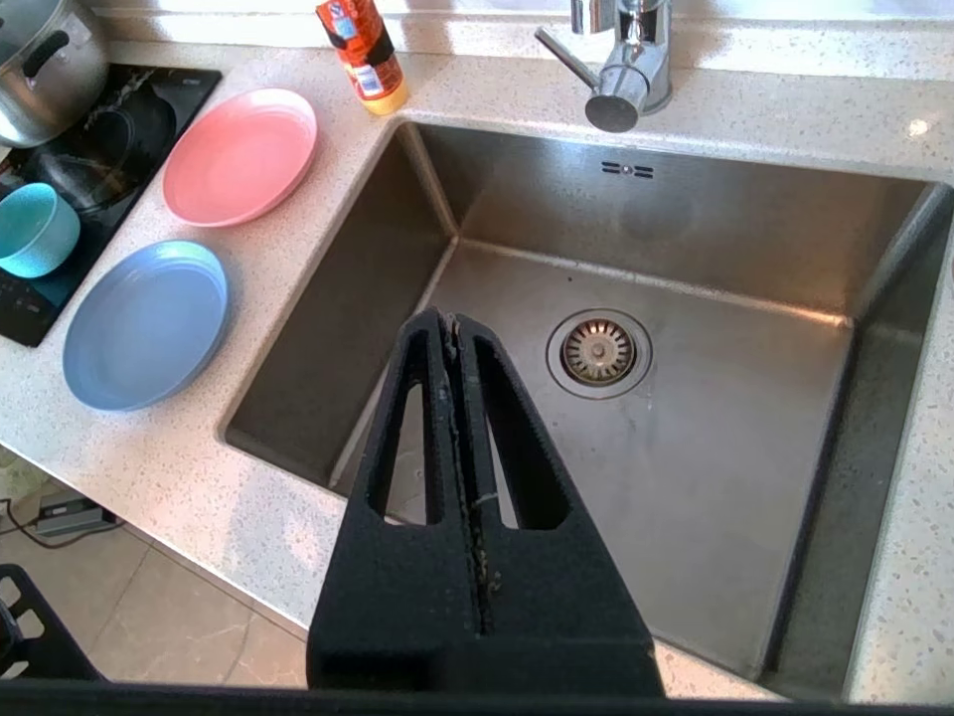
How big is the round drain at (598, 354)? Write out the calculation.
Actual size ≈ 11.0 cm
Opposite edges: (548, 354), (651, 354)
Size in the image = 651 - 548 = 103 px
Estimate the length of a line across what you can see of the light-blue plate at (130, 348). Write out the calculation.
Actual size ≈ 19.8 cm
Opposite edges: (82, 402), (214, 255)
Size in the image = √((214 - 82)² + (402 - 255)²) = 198 px
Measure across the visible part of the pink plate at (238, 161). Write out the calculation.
Actual size ≈ 19.8 cm
Opposite edges: (169, 208), (313, 112)
Size in the image = √((313 - 169)² + (208 - 112)²) = 173 px
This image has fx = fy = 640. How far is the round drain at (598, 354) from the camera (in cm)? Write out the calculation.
Distance from the camera = focal length · actual size / size in the image = 640 · 11.0 / 103 = 68.3 cm
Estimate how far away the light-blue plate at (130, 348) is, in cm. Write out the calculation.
Distance from the camera = focal length · actual size / size in the image = 640 · 19.8 / 198 = 64.0 cm
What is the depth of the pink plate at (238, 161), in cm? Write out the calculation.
Distance from the camera = focal length · actual size / size in the image = 640 · 19.8 / 173 = 73.2 cm
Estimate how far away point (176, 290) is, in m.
0.69
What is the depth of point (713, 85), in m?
0.57
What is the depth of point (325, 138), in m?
0.72
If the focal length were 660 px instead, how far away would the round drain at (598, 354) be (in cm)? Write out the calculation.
Distance from the camera = focal length · actual size / size in the image = 660 · 11.0 / 103 = 70.5 cm
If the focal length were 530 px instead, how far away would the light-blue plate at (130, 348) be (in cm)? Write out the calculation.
Distance from the camera = focal length · actual size / size in the image = 530 · 19.8 / 198 = 53.0 cm
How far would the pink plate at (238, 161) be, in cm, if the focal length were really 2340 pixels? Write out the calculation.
Distance from the camera = focal length · actual size / size in the image = 2340 · 19.8 / 173 = 267.8 cm
